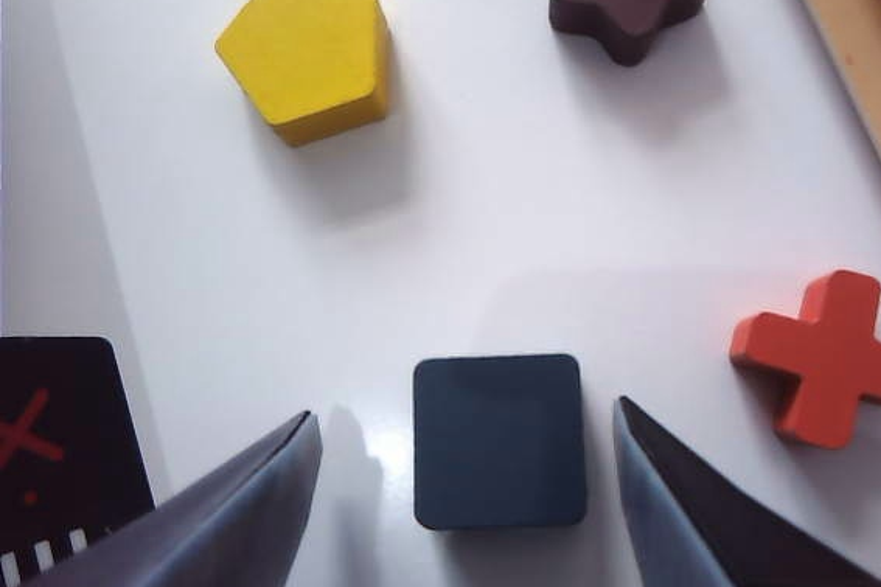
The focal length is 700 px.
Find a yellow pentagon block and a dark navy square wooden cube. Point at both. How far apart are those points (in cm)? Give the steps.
Yellow pentagon block: at (306, 52), depth ≈ 14.7 cm
Dark navy square wooden cube: at (497, 438), depth ≈ 13.6 cm
Difference in the image plane ≈ 8.8 cm
Depth difference = 14.7 - 13.6 = 1.1 cm
Distance = √(difference in the image plane² + depth difference²) = √(8.8² + 1.1²) = 8.9 cm
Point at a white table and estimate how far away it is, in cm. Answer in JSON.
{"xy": [513, 208], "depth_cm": 15.5}
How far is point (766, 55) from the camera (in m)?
0.156
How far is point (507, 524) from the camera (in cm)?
13.3
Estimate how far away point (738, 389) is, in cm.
14.9
